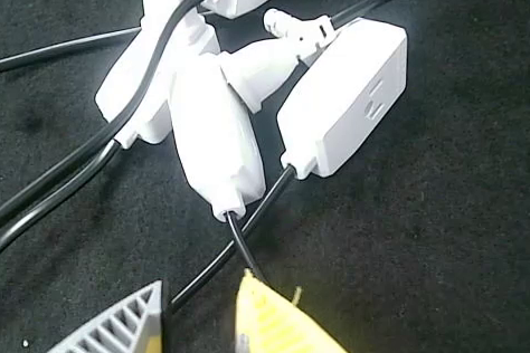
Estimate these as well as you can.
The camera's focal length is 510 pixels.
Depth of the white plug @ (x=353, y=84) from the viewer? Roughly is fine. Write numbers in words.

Six inches.

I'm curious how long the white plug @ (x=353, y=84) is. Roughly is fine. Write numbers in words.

Two inches.

